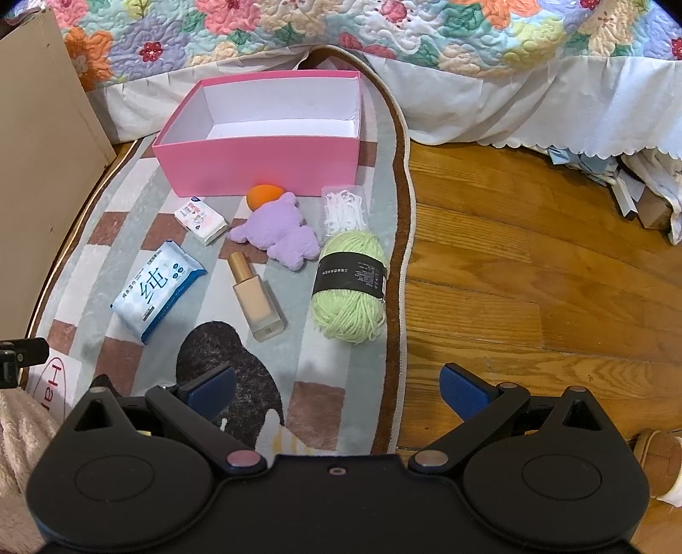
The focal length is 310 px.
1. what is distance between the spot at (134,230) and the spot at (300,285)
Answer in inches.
11.2in
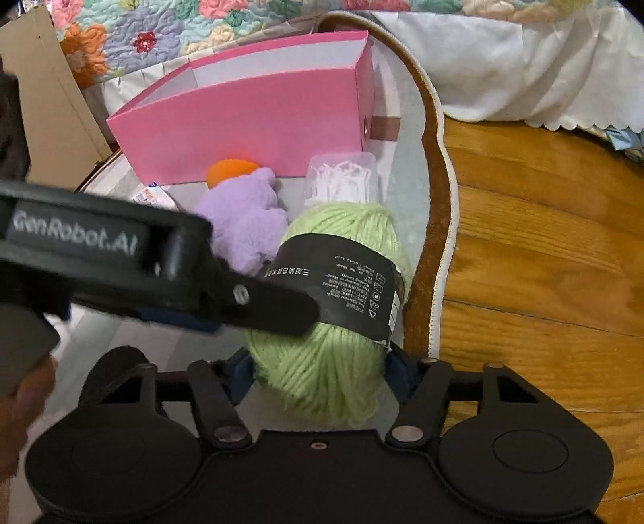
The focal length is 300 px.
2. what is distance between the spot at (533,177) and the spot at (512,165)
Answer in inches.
1.1in
